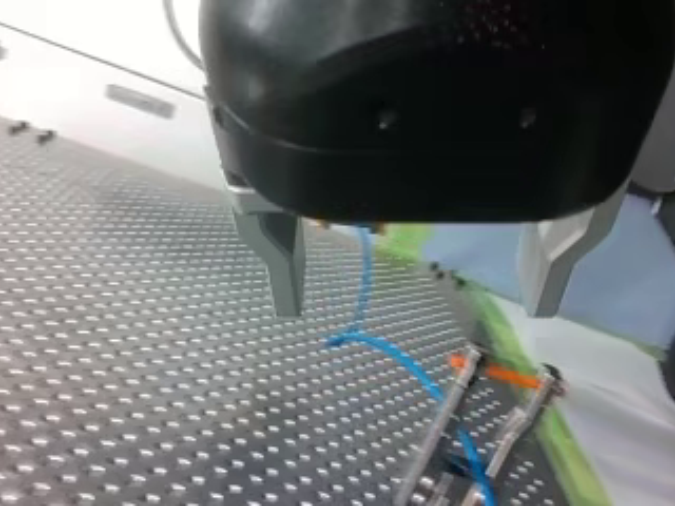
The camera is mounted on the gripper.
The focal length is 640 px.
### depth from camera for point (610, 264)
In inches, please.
44.0 in.

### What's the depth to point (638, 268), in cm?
113.5 cm.

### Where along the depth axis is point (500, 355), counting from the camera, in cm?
66.0 cm.

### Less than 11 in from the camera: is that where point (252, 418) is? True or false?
False.

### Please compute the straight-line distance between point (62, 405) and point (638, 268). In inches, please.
41.1 in.

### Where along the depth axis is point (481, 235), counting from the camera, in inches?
44.2 in.

